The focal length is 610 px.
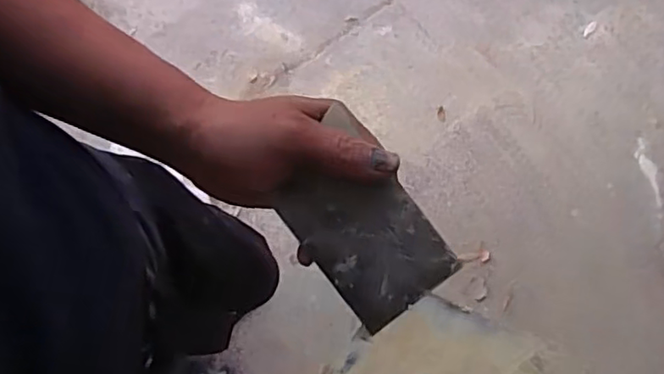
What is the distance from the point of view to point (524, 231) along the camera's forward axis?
1561 millimetres

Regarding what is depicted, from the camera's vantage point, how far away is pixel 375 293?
0.390m

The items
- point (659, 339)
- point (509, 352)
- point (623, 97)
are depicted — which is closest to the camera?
point (509, 352)

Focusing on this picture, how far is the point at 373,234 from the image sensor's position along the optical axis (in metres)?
0.390

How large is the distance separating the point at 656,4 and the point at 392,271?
1659 millimetres

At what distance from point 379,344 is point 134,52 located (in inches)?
9.80

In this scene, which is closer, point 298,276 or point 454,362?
point 454,362

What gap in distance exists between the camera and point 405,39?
166.0 cm

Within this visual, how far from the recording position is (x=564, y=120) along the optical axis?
162.0 centimetres

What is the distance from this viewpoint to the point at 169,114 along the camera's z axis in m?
0.392

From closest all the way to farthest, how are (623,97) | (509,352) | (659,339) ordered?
(509,352)
(659,339)
(623,97)

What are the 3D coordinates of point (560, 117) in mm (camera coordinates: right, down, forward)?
(616, -187, 1622)

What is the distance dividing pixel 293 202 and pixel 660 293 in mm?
1413

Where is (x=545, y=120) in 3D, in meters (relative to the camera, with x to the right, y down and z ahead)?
(0.575, -0.178, 1.623)

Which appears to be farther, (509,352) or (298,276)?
(298,276)

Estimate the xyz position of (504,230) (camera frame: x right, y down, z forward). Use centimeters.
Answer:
(44.9, 11.3, 156.4)

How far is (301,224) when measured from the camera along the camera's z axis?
39.0 cm

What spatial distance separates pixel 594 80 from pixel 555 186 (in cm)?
31.9

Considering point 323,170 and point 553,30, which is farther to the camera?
point 553,30

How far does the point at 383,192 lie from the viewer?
0.388m

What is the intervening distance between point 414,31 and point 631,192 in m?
0.719

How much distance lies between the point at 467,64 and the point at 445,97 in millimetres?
123

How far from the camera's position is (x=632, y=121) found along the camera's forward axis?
160.2cm
